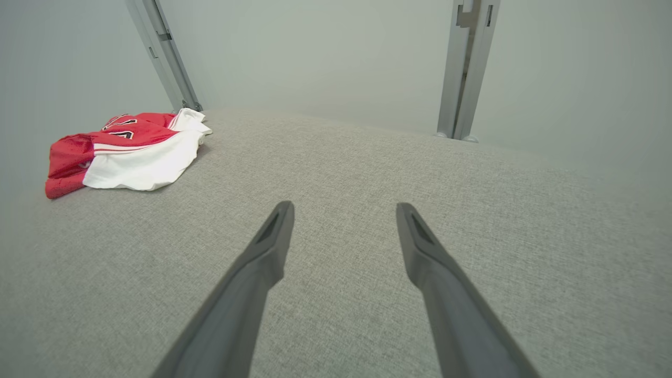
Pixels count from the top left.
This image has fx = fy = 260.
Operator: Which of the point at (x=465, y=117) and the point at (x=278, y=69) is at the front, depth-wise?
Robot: the point at (x=465, y=117)
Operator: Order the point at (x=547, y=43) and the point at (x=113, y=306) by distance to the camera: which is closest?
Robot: the point at (x=113, y=306)
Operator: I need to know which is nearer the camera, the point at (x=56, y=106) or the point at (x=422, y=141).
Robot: the point at (x=422, y=141)
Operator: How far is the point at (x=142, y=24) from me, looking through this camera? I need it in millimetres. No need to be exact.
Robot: 822 millimetres
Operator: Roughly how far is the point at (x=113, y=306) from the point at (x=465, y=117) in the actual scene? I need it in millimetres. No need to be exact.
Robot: 670 millimetres
